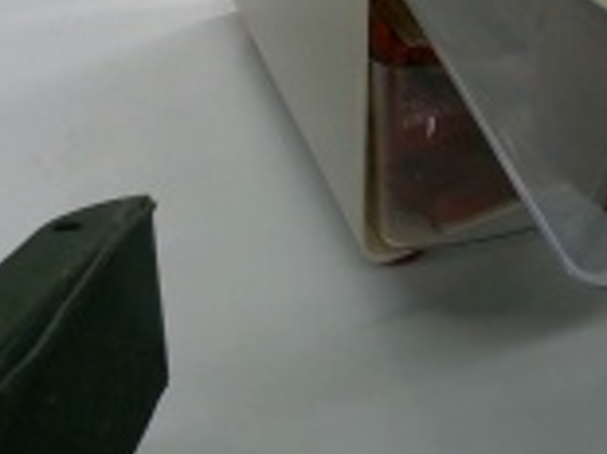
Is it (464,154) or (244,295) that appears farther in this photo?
(244,295)

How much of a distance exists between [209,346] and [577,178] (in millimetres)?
136

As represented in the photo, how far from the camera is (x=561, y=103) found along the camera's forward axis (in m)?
0.11

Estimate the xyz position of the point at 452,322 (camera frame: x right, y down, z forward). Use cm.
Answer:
(4.1, 2.6, 22.7)

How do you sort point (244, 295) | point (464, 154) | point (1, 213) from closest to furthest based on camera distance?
point (464, 154), point (244, 295), point (1, 213)

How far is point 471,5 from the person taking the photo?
137 millimetres

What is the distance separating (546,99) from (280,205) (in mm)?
151

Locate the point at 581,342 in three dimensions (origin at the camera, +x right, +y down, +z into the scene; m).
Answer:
(0.074, 0.031, 0.219)

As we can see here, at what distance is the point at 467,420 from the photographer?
8.14 inches

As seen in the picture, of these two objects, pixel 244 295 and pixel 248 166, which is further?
pixel 248 166

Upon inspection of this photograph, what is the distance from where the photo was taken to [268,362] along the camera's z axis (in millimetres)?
224

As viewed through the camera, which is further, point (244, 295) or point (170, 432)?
point (244, 295)

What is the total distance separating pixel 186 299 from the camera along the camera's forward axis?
0.789 ft

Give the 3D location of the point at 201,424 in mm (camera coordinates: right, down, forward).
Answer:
(-24, 48, 214)

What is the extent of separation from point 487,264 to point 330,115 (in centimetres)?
6.5

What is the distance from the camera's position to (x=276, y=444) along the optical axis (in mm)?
208

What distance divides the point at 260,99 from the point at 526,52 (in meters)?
0.18

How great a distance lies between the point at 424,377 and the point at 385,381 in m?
0.01

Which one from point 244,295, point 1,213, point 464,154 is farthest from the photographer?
point 1,213

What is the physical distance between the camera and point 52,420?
0.08 meters

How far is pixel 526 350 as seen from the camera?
219 mm

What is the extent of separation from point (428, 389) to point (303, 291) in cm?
4.6

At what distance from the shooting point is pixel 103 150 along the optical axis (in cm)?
28.6
